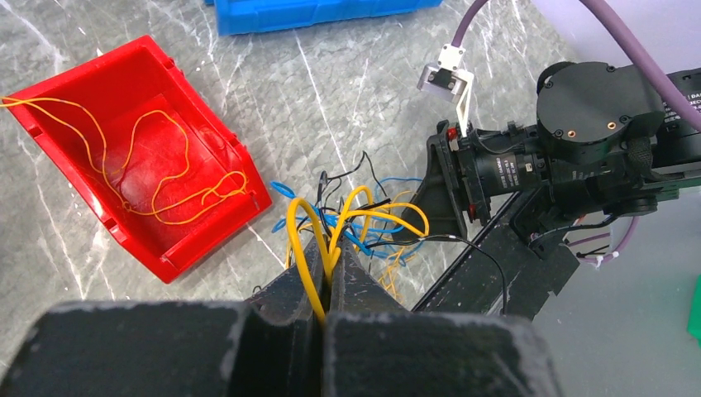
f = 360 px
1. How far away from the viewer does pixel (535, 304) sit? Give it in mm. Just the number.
446
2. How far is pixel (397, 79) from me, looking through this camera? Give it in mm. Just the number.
475
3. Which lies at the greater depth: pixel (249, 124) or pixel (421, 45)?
pixel (421, 45)
